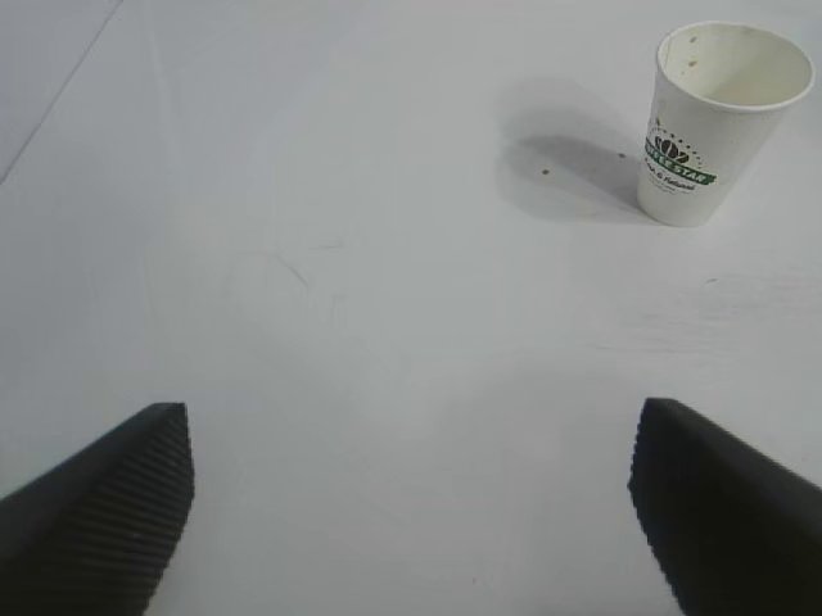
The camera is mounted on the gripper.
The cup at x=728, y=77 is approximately 0.075 metres in width.
